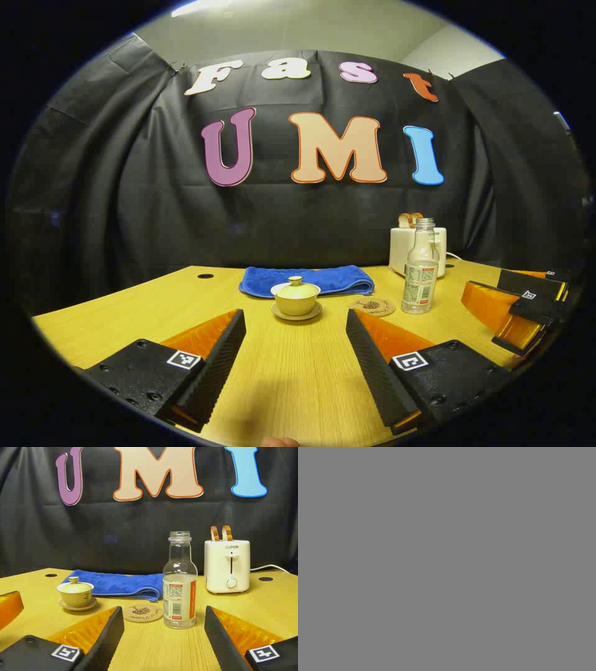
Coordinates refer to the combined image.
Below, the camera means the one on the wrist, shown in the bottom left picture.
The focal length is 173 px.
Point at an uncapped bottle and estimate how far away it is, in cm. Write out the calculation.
Location: (179, 581)
Edge pixels: (163, 579), (197, 580)
Size in pixels = √((197 - 163)² + (580 - 579)²) = 34 px
Real size ≈ 5.8 cm
Depth = focal length · real size / size in pixels = 173 · 5.8 / 34 = 29.5 cm
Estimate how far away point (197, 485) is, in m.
0.667
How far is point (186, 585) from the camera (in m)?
0.278
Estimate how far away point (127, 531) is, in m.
0.705
